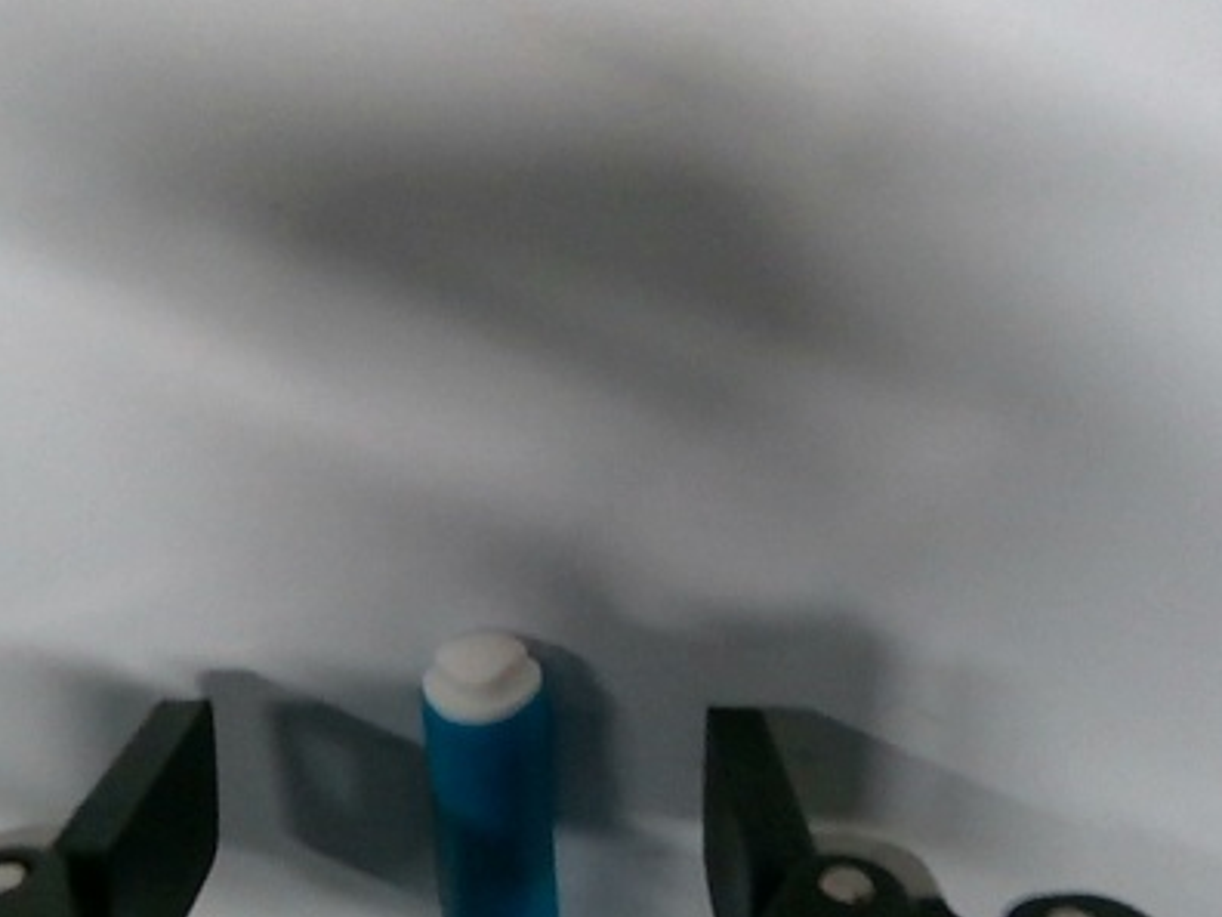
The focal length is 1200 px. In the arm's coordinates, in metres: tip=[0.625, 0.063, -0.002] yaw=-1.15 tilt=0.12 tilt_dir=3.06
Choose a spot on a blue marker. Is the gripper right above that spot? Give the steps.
Blue marker: pixel (495, 884)
Spot straight below the gripper: (468, 764)
Offset right in the image ≈ 0.005 m
Offset up in the image ≈ -0.011 m
Image right, in the arm's axes = (cos(yaw), sin(yaw)) = (cos(-1.15), sin(-1.15)) = (0.408, -0.913)
Image up, in the arm's axes = (-sin(yaw), cos(yaw)) = (0.913, 0.408)
Move = offset right × image right + offset up × image up = 0.005 × (0.408, -0.913) + (-0.011) × (0.913, 0.408) = (-0.008, -0.009) m
Target = tip + move = (0.625, 0.063) + (-0.008, -0.009) = (0.617, 0.054) m
Length of the move = √((-0.008)² + (-0.009)²) = 0.012 m
Lined up (within 0.02 m)? 0.012 < 0.02, so yes
